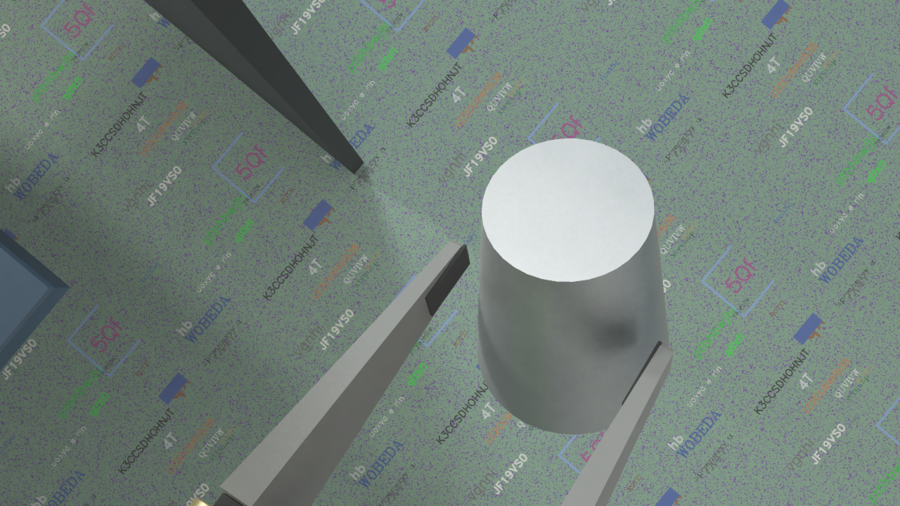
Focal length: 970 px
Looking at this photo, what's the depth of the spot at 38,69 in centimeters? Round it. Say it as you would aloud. one hundred twenty-four centimetres
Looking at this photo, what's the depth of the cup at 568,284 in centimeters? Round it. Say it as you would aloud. twenty-eight centimetres
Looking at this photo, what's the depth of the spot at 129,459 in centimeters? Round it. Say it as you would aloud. one hundred twenty-two centimetres
